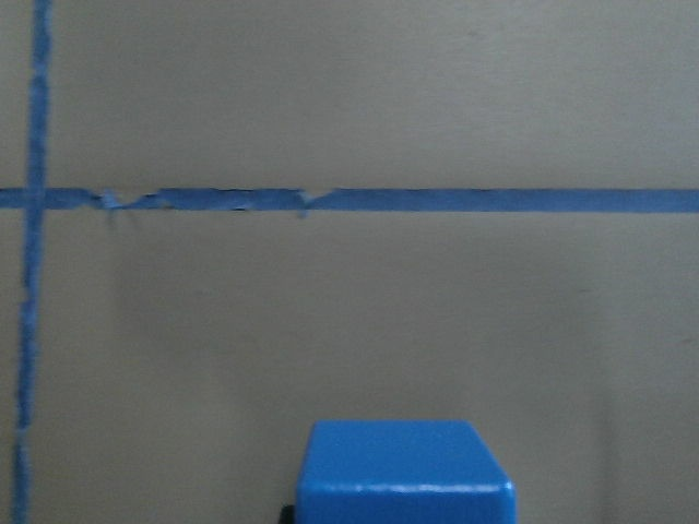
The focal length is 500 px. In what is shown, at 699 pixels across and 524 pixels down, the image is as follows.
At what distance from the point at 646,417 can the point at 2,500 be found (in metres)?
0.283

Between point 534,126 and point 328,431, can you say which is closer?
point 328,431

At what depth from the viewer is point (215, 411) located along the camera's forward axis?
222 mm

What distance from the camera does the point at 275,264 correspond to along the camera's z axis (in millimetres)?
225

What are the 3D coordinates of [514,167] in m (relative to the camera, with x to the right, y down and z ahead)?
(0.072, -0.041, 0.222)

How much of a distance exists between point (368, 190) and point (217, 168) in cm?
7.0

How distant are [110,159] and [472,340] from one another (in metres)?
0.183

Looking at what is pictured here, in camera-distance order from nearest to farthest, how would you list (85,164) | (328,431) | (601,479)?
(328,431) → (601,479) → (85,164)

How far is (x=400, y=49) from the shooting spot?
229mm

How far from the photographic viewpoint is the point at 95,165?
0.235 meters

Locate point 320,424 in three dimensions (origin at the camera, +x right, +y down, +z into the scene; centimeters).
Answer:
(-1.3, 6.8, 20.8)

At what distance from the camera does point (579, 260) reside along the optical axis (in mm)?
217

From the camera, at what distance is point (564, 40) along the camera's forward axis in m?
0.224

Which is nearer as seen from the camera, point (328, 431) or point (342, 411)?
point (328, 431)

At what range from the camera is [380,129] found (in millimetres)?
227

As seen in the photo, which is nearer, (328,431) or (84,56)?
(328,431)

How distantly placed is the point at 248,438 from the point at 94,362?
7.8 cm

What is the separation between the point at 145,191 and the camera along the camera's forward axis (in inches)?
9.13

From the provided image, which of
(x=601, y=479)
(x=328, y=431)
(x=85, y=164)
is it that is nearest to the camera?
(x=328, y=431)

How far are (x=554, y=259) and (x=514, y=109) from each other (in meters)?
0.068

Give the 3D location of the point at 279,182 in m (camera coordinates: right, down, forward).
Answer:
(-0.032, -0.035, 0.228)

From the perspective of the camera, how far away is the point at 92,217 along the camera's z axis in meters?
0.233

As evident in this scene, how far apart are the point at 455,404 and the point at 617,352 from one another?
71 millimetres
